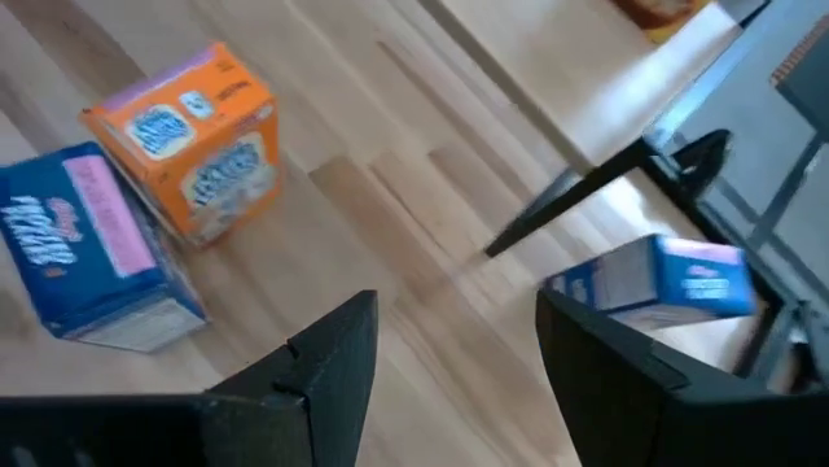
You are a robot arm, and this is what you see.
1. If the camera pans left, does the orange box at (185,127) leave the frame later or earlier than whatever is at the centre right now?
Later
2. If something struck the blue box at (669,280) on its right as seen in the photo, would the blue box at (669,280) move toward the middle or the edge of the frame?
The middle
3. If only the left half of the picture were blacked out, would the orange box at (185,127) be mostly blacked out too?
Yes
